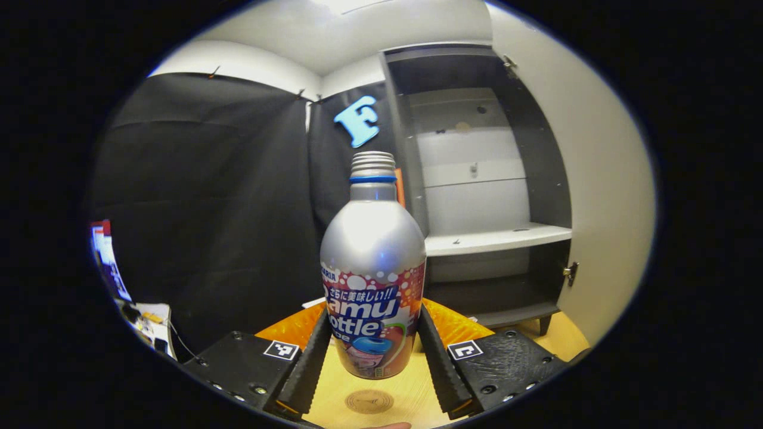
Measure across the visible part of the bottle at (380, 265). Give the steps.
True size: about 5.6 cm
Edges: (320, 265), (425, 265)
Size in pixels = 425 - 320 = 105 px
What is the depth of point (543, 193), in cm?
36.8
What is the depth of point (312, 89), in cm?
133.4
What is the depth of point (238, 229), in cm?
63.8
